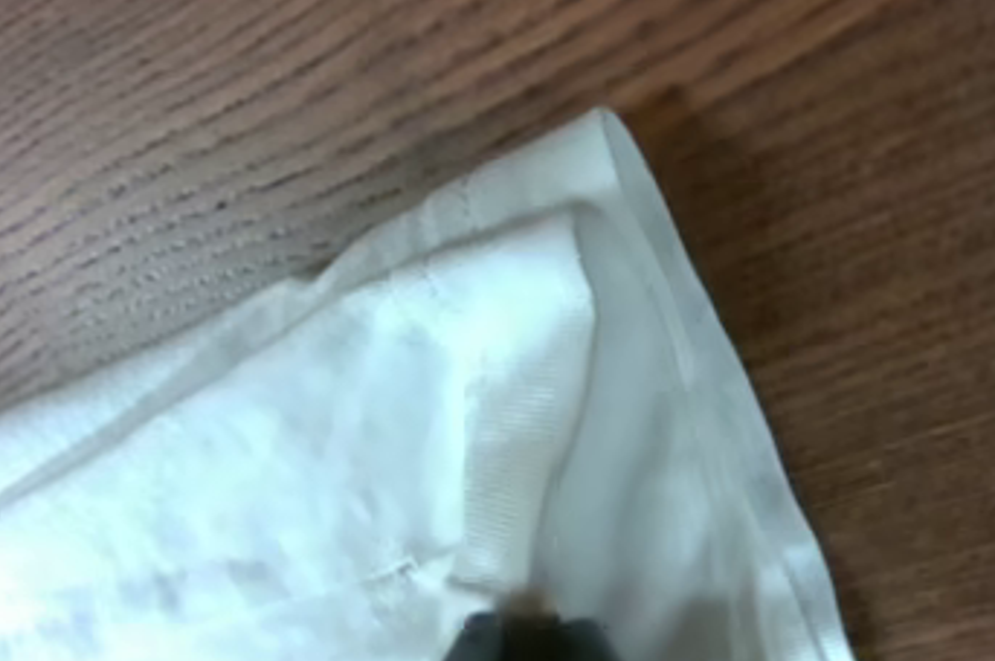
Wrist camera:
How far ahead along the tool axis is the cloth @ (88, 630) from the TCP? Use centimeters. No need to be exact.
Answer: 4 cm or so.
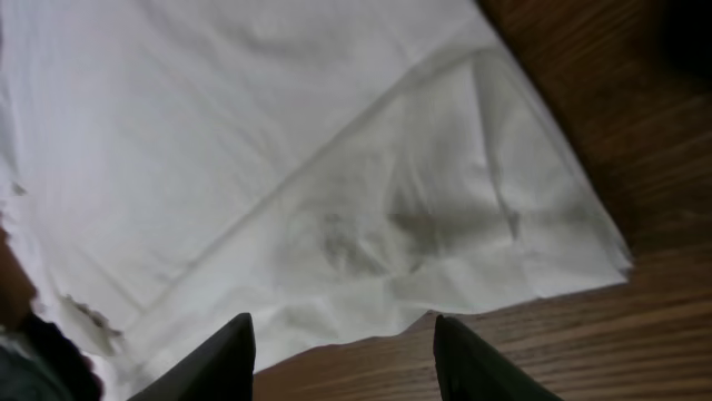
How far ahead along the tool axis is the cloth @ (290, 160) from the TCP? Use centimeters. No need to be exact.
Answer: 10 cm or so.
